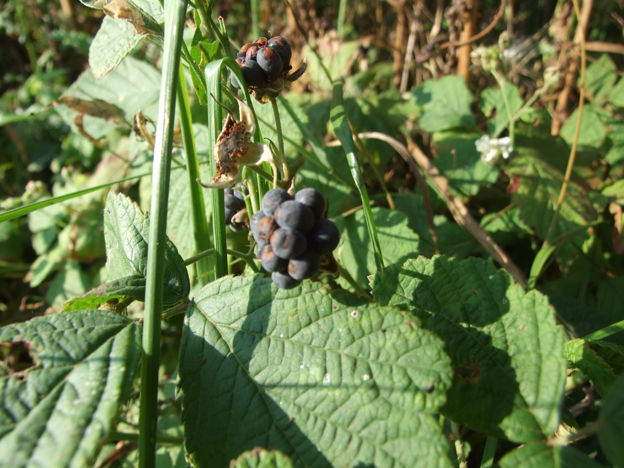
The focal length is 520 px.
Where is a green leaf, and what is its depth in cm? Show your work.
Location: (486, 343)
Endpoints: (417, 259), (556, 427)
Span in pixels = √((556 − 417)² + (427 − 259)²) = 218 px
Real span ≈ 4.5 cm
Depth = focal length × real span / span in pixels = 520 × 4.5 / 218 = 10.7 cm
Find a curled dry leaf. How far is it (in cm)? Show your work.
Location: (236, 148)
Endpoints: (222, 188), (250, 108)
Span in pixels = √((250 − 222)² + (188 − 108)²) = 85 px
Real span ≈ 1.7 cm
Depth = focal length × real span / span in pixels = 520 × 1.7 / 85 = 10.4 cm
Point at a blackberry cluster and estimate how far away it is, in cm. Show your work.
Location: (292, 234)
Endpoints: (289, 288), (297, 192)
Span in pixels = √((297 − 289)² + (288 − 192)²) = 96 px
Real span ≈ 1.8 cm
Depth = focal length × real span / span in pixels = 520 × 1.8 / 96 = 9.8 cm
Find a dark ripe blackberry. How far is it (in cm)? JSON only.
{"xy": [294, 216], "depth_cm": 9.3}
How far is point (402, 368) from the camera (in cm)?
9.8
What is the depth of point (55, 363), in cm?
9.5
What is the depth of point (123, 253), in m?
0.122
